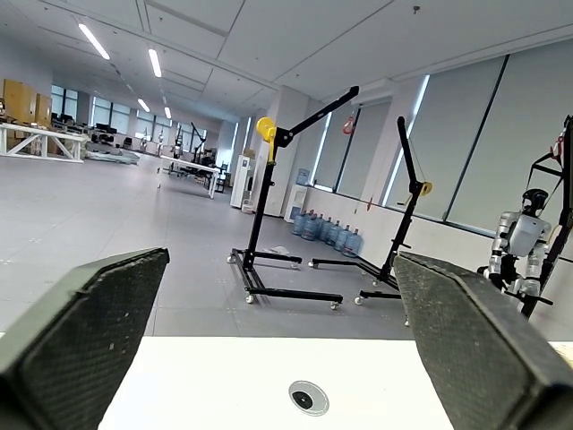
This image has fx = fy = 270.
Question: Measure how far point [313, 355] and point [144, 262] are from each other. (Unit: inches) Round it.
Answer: 18 in

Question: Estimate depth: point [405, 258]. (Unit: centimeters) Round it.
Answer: 9 cm

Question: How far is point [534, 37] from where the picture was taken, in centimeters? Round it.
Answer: 232 cm

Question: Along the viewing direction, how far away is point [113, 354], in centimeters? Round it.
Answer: 7 cm

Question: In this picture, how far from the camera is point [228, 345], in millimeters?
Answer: 450 mm

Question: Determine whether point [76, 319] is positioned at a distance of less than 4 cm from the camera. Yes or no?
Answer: no

